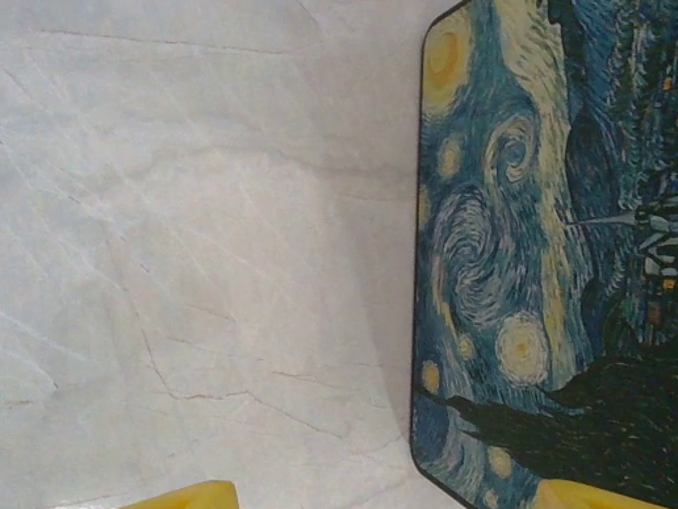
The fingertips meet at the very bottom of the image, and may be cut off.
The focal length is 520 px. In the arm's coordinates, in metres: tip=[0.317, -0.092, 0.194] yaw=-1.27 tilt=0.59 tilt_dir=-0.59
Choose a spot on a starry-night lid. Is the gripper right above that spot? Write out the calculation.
Starry-night lid: at (602, 133)
Where the gripper would land: (214, 353)
Gap right in the image ≈ 0.109 m
Gap up in the image ≈ 0.087 m
Image right, in the arm's axes = (cos(yaw), sin(yaw)) = (cos(-1.27), sin(-1.27)) = (0.296, -0.955)
Image up, in the arm's axes = (-sin(yaw), cos(yaw)) = (0.955, 0.296)
Move = gap right × image right + gap up × image up = 0.109 × (0.296, -0.955) + 0.087 × (0.955, 0.296) = (0.115, -0.078) m
Goal = tip + move = (0.317, -0.092) + (0.115, -0.078) = (0.432, -0.170) m
Distance to move = √(0.115² + (-0.078)²) = 0.139 m
Lined up (within 0.02 m)? 0.139 ≥ 0.02, so no
